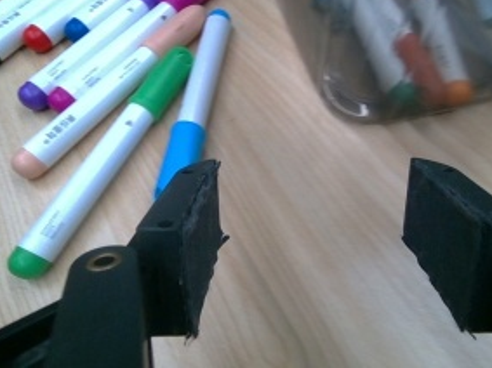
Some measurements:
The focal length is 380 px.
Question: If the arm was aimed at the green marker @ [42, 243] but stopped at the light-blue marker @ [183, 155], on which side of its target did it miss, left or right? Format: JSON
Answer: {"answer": "right"}

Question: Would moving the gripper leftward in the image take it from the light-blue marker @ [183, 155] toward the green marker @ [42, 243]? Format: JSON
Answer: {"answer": "yes"}

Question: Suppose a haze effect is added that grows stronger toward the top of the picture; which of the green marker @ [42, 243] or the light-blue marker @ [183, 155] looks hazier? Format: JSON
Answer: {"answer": "the light-blue marker"}

